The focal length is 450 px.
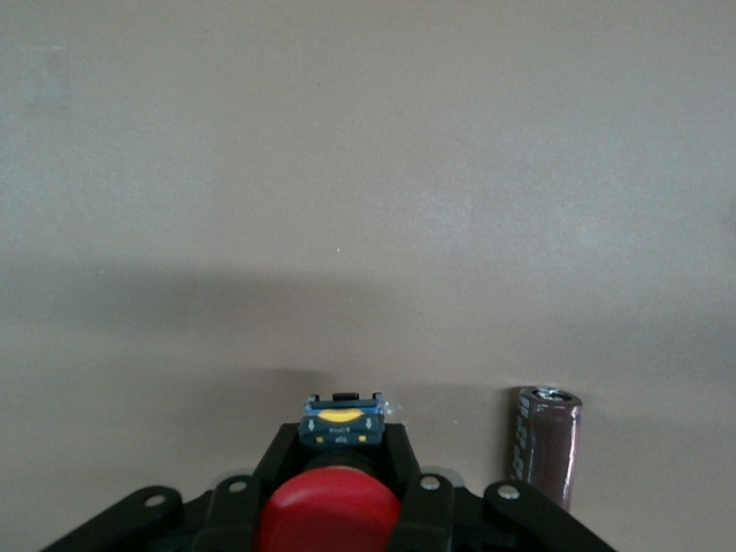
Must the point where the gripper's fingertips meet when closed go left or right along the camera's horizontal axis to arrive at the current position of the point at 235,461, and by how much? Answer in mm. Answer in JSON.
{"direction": "left", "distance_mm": 63}

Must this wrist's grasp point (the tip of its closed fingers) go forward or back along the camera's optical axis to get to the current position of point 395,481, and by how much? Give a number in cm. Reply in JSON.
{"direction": "back", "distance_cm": 4.5}

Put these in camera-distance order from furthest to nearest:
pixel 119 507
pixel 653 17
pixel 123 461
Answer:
pixel 123 461, pixel 653 17, pixel 119 507

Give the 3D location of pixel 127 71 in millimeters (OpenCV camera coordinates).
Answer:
(-122, -105, 221)

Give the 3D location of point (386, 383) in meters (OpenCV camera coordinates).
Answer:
(0.008, 0.054, 0.234)

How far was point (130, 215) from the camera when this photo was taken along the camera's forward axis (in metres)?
0.227

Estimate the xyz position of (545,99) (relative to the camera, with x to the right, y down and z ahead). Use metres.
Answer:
(0.087, -0.090, 0.220)

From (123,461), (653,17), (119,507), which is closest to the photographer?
(119,507)

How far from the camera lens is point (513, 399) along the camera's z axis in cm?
23.5

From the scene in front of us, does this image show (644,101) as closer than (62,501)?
Yes

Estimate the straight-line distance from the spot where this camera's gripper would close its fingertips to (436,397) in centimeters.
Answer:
8.3

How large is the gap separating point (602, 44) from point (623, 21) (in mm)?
15

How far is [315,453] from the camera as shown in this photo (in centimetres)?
13.8

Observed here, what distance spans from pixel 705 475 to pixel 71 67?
393mm

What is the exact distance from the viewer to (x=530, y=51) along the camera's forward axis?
21.8 centimetres

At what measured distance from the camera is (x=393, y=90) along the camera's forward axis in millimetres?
220

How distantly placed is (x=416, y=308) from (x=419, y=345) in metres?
0.019

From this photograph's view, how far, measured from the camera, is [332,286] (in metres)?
0.230

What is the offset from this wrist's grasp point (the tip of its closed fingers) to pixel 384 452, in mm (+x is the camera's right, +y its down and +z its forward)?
(14, -9, -25)

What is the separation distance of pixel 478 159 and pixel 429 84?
44 mm

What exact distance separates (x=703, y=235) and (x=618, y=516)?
157 millimetres

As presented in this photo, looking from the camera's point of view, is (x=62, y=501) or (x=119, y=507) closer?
(x=119, y=507)

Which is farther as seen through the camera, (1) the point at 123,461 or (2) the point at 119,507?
(1) the point at 123,461

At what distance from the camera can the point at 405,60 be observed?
0.719ft

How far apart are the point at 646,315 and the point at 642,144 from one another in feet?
0.287

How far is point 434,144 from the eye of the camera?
0.730ft

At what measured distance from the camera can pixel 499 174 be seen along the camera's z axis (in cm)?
22.4
